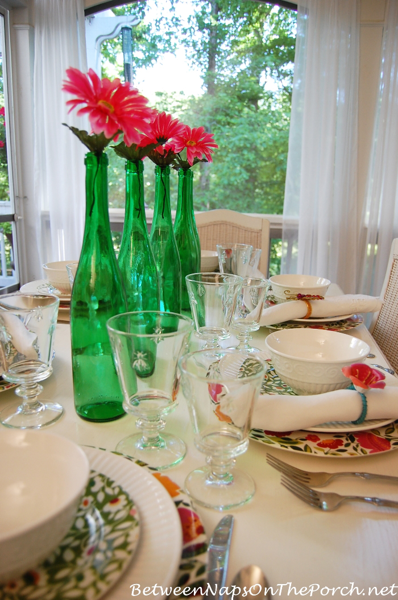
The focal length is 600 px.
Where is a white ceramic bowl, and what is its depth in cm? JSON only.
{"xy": [314, 358], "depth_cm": 88.4}
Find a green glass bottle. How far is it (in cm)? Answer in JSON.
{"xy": [96, 305], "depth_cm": 75.5}
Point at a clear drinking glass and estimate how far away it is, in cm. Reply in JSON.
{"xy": [150, 380], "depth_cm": 66.2}
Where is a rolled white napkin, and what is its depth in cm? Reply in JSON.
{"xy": [320, 308], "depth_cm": 108.8}
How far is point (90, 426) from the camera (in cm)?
72.1
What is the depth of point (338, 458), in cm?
65.9
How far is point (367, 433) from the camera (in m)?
0.693
